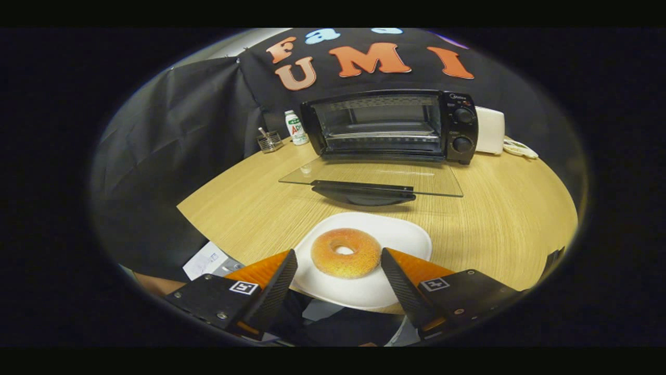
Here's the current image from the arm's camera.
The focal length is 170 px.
Tell me how far into the scene the white plate at <406, 234> sits, measured from the camera.
Answer: 18.1 centimetres
Could you check which is nearer to the camera, point <437, 212> or point <346, 125>?
Answer: point <437, 212>
From where the camera sits, does point <322, 161> lie nearer than point <296, 209>? (Y/N)
Answer: N
Please identify which of point <472, 178> and point <284, 75> is nearest the camera.
Answer: point <472, 178>
distance camera point <451, 286>
Answer: 6.4 centimetres
